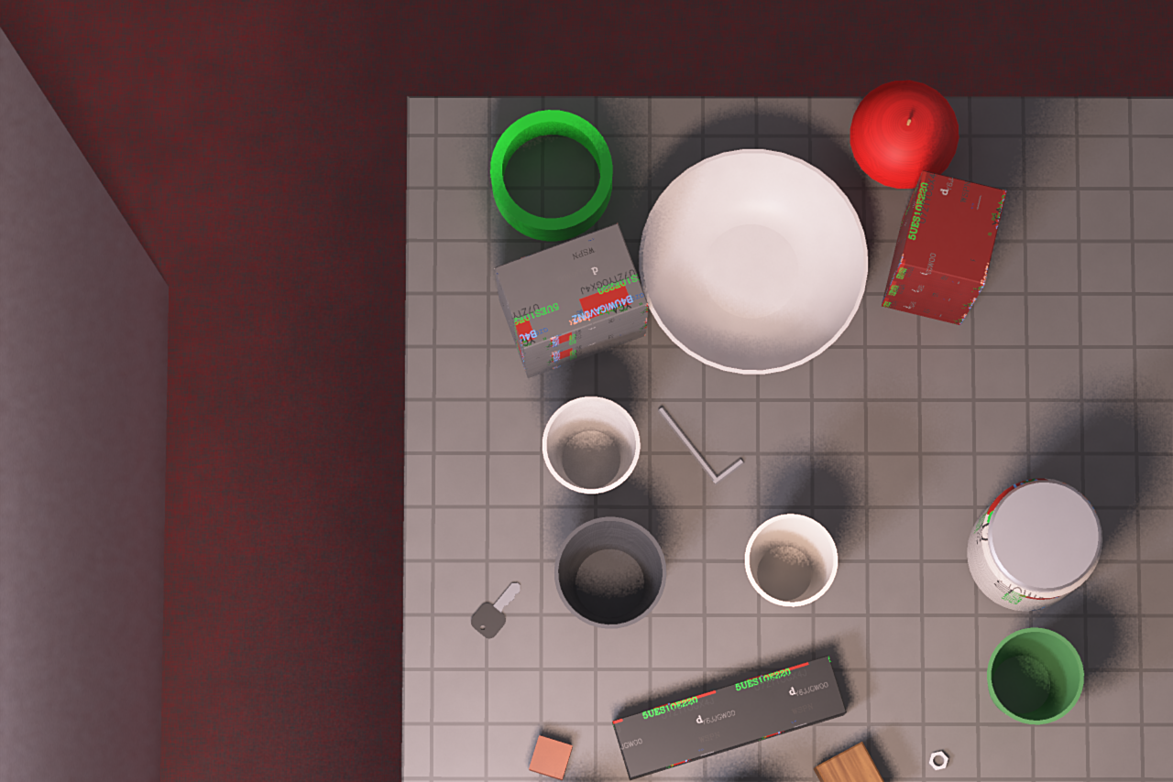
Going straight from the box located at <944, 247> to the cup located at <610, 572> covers 0.4 meters.
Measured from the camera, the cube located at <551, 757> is 2.9 meters away.
